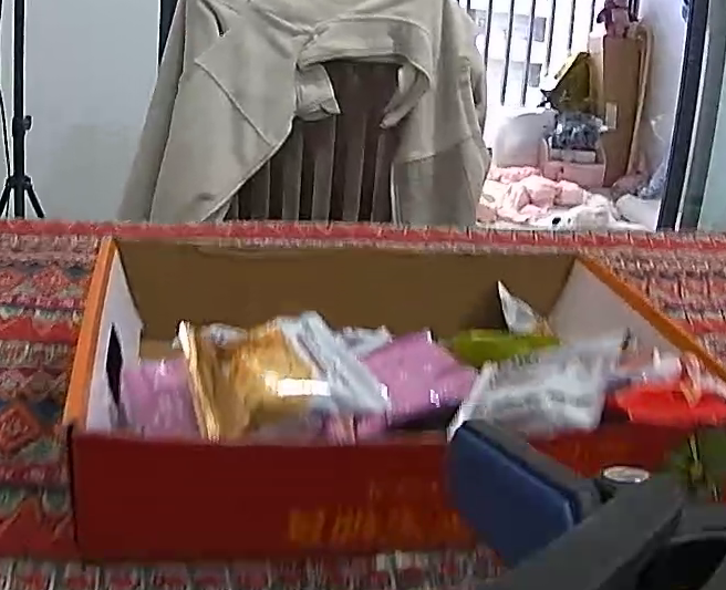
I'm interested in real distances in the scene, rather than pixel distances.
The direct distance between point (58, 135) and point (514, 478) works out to 1.83 m.
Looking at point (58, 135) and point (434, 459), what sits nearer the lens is point (434, 459).
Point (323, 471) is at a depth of 0.32 m.
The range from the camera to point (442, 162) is 1.30 m.
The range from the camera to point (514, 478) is 0.12 m.
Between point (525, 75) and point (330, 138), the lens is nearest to point (330, 138).
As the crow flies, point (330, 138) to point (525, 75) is 3.00 m.
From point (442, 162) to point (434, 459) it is 1.01 m.
